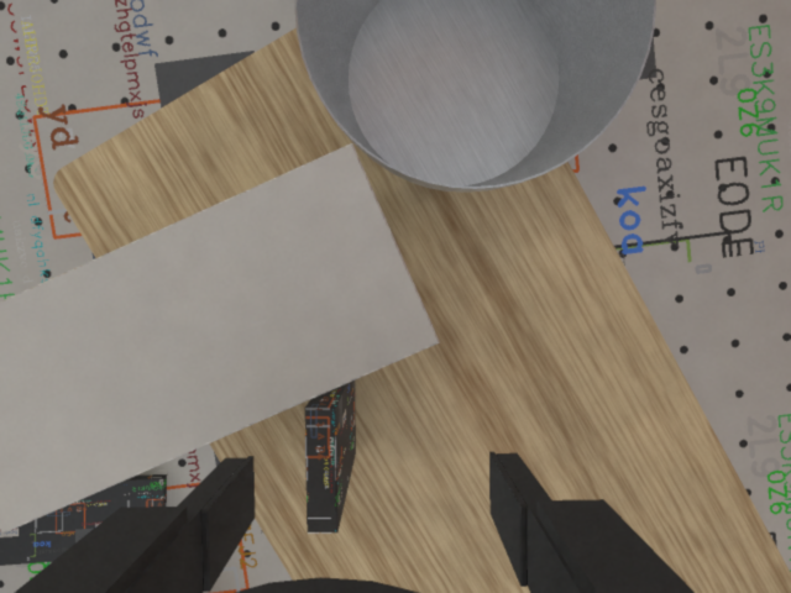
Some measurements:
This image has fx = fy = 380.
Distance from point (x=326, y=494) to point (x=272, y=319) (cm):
9.3
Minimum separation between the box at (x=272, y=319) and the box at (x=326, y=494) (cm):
0.7
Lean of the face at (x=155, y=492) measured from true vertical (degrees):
79
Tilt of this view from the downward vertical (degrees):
3
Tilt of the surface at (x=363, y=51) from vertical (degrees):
90
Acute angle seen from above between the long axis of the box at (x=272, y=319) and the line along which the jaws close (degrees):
23
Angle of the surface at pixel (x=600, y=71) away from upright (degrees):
14
